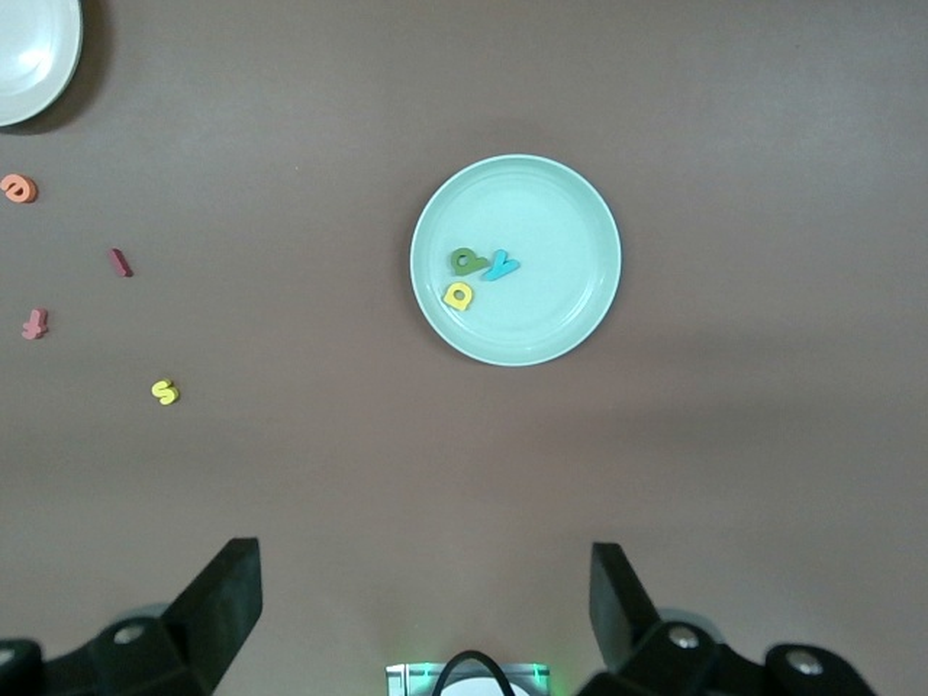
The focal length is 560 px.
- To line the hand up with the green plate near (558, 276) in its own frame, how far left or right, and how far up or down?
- right: 10.5 cm; up: 8.7 cm
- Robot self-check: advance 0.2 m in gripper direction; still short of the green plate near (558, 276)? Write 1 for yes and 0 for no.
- 1
